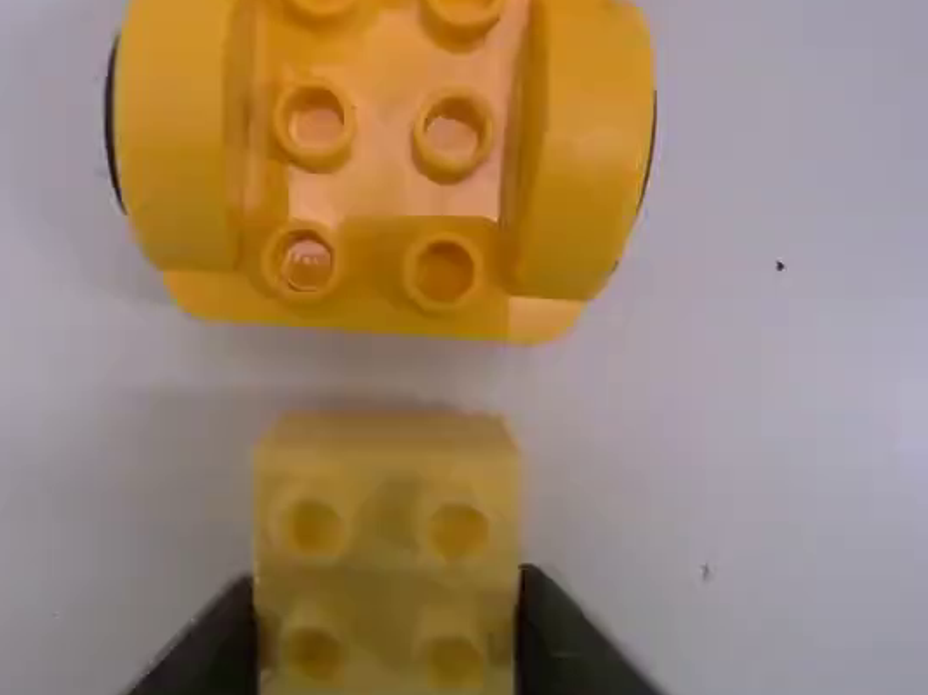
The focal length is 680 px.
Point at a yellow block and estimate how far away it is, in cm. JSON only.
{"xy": [384, 511], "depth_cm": 7.8}
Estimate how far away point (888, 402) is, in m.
0.103
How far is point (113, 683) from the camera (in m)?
0.105
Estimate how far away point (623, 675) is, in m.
0.064
